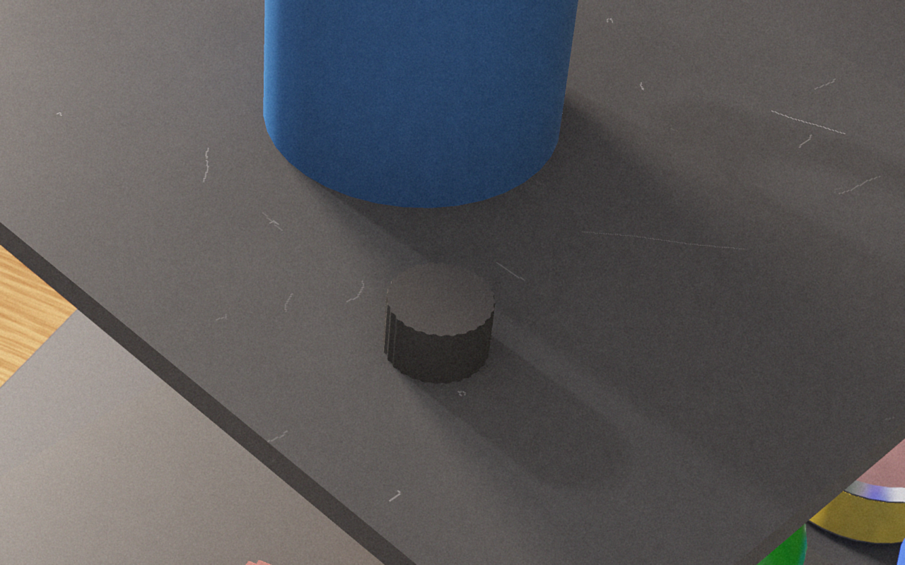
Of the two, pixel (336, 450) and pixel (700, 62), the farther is pixel (700, 62).
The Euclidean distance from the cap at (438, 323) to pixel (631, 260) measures 6.0 centimetres.
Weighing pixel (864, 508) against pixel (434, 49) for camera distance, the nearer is pixel (434, 49).
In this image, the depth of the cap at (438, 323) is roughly 38.9 centimetres.
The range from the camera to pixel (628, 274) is 42.5 centimetres.
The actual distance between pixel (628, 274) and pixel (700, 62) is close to 8.6 centimetres.
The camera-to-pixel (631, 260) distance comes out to 42.9 centimetres.
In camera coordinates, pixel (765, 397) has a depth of 39.9 centimetres.
